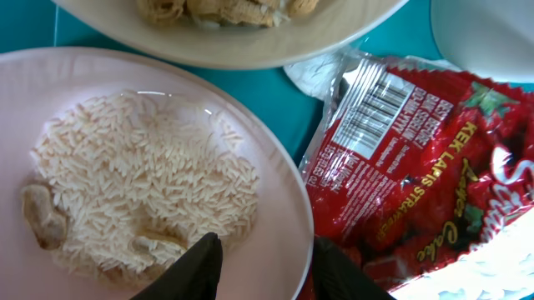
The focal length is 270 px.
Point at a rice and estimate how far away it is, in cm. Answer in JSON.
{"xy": [138, 171], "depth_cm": 10.8}
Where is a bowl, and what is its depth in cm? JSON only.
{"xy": [225, 48], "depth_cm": 7.2}
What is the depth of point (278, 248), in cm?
10.9
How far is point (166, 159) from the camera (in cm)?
11.1
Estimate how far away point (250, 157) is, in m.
0.117
